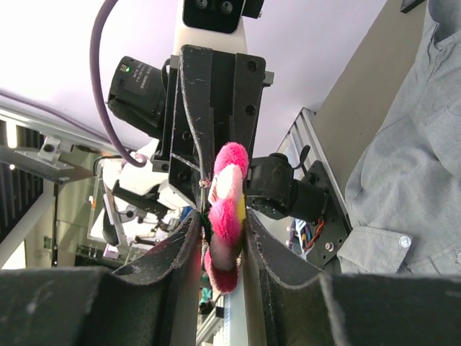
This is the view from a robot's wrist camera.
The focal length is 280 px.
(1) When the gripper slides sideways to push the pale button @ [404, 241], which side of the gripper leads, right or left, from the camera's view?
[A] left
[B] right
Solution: B
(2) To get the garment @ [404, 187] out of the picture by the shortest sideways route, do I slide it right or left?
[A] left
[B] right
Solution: B
